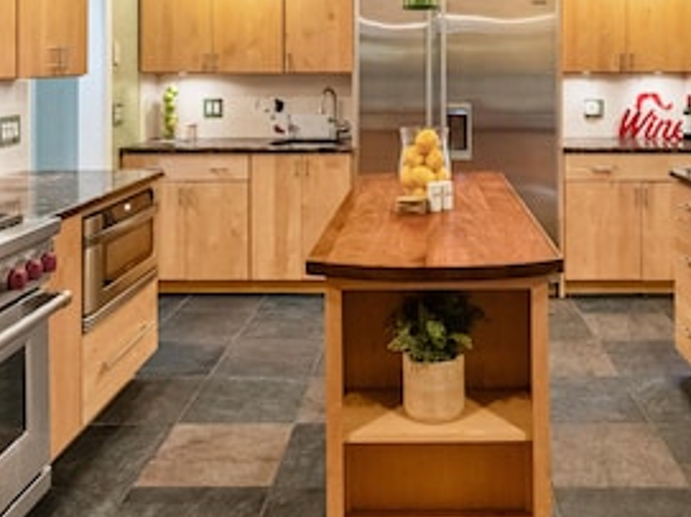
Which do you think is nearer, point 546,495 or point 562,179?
point 546,495

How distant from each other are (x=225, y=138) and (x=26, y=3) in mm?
2824

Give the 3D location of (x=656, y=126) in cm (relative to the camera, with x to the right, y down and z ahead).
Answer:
(199, -85, 588)

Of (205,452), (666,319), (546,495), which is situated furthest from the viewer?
(666,319)

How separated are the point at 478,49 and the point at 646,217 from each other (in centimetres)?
140

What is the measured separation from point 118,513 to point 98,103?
3079 mm

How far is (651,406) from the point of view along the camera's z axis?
3.75m

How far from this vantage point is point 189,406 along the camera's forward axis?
395cm

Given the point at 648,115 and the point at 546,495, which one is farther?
the point at 648,115

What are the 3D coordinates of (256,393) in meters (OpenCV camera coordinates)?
(-0.36, 0.56, 4.08)

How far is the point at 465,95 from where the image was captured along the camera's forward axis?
5.46m

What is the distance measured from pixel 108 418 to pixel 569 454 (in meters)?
1.77

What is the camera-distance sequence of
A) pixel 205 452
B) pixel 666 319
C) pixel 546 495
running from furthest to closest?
1. pixel 666 319
2. pixel 205 452
3. pixel 546 495

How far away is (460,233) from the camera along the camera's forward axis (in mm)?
2471

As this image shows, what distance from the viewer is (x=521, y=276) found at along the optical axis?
6.72 feet

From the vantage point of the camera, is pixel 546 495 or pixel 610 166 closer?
pixel 546 495

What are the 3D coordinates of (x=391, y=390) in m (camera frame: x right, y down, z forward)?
(0.12, 0.34, 2.51)

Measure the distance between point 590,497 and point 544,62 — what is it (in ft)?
10.2

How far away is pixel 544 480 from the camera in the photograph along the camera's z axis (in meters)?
2.20

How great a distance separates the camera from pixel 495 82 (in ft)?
17.9

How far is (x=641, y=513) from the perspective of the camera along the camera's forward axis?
9.35ft

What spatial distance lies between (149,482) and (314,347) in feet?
5.23

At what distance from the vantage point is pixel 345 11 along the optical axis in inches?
227
